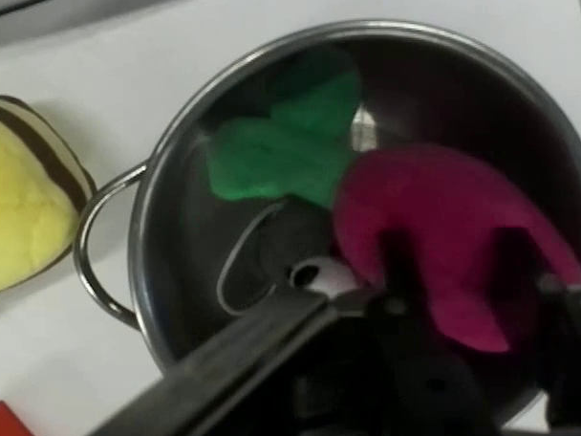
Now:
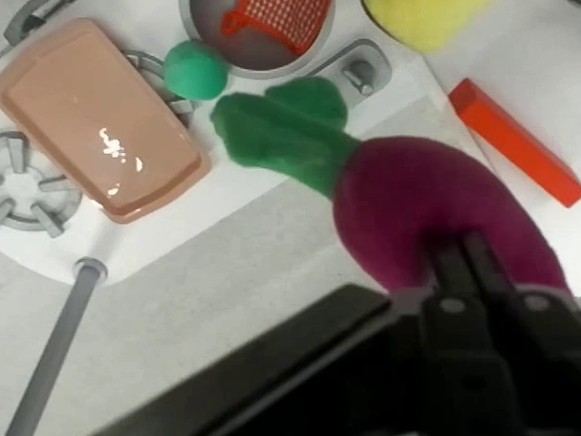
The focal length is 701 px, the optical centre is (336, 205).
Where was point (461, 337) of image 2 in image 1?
on the gripper
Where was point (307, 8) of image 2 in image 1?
hidden
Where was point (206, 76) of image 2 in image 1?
out of view
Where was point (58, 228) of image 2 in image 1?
out of view
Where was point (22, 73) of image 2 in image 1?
out of view
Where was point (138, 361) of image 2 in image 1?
out of view
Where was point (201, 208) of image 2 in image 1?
out of view
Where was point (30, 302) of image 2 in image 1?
out of view
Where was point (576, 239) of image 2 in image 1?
out of view
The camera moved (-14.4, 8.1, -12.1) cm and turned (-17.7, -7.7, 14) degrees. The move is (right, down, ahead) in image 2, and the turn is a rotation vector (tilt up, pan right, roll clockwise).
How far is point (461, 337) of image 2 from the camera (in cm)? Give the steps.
In image 1: it moves with the camera, so can't triangulate
Depth by eye ≈ 10.9 cm
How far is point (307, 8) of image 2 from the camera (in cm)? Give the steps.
In image 1: hidden, so can't triangulate
Depth by eye ≈ 75.0 cm
